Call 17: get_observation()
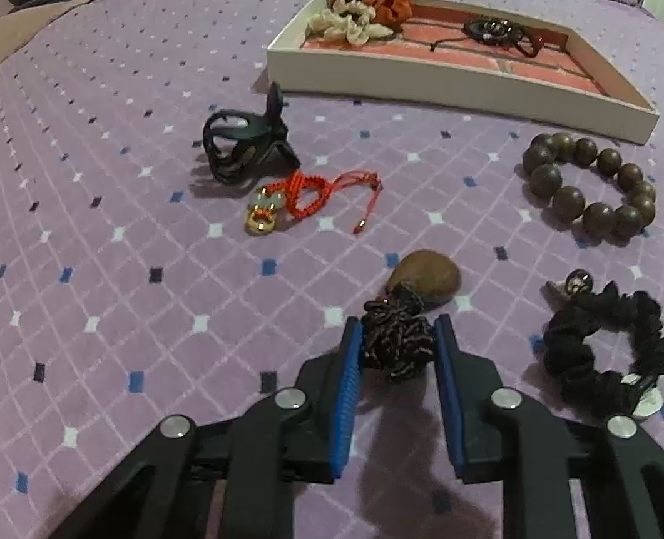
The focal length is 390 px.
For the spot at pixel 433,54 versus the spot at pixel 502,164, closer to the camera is the spot at pixel 502,164.
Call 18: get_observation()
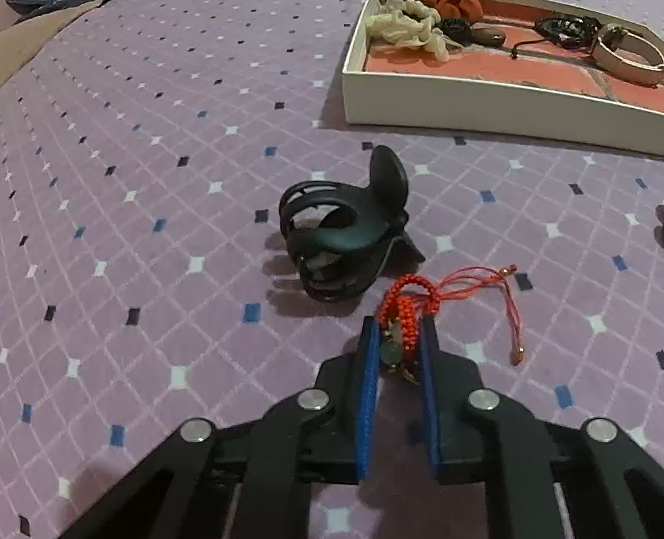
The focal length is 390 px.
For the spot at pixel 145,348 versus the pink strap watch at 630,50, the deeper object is the pink strap watch at 630,50.
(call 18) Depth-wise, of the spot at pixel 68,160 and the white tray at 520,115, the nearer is the white tray at 520,115.
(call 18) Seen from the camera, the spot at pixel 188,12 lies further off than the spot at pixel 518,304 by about two hundred seventy-eight millimetres.
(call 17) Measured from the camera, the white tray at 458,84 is two hundred forty-four millimetres away.
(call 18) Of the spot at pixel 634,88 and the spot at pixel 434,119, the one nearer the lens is the spot at pixel 434,119.
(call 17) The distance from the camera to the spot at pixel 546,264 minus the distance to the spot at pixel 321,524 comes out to sixty-five millimetres.
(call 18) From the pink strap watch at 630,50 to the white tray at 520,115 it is two hundred thirty-nine millimetres.
